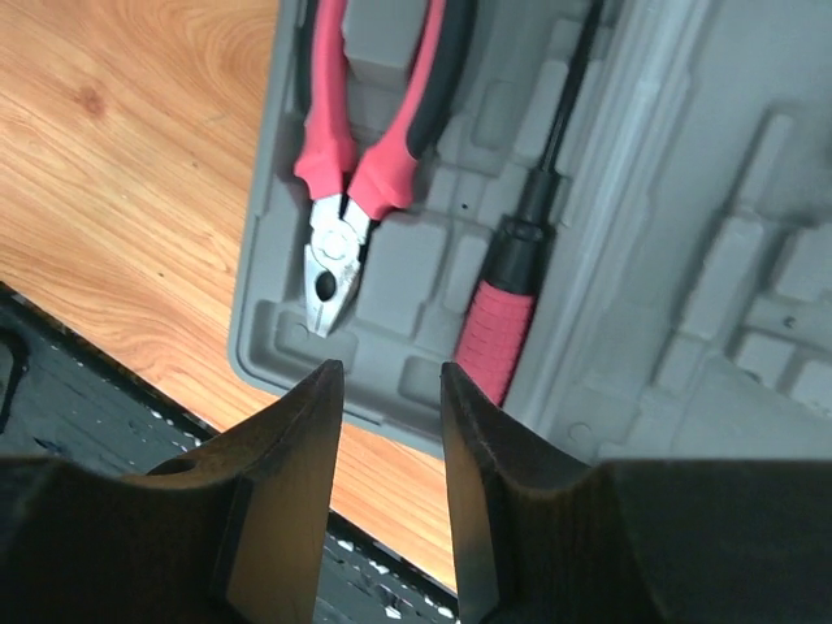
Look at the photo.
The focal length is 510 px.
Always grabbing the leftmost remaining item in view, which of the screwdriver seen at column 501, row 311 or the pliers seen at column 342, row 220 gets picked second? The screwdriver
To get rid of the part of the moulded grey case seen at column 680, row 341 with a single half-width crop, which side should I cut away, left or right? Right
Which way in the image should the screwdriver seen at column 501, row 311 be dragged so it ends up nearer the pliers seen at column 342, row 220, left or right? Left
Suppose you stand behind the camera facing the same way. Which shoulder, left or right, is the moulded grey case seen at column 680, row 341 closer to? Right
